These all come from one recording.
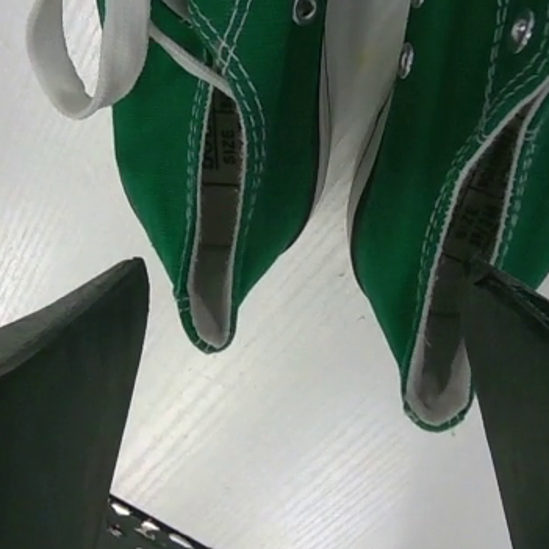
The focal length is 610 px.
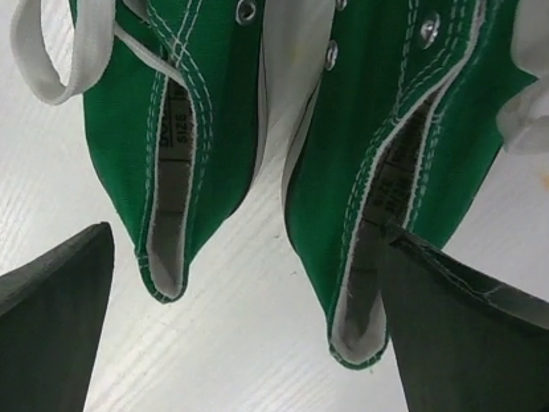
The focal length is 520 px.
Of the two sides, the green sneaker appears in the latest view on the right.
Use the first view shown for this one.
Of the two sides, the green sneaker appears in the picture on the right.
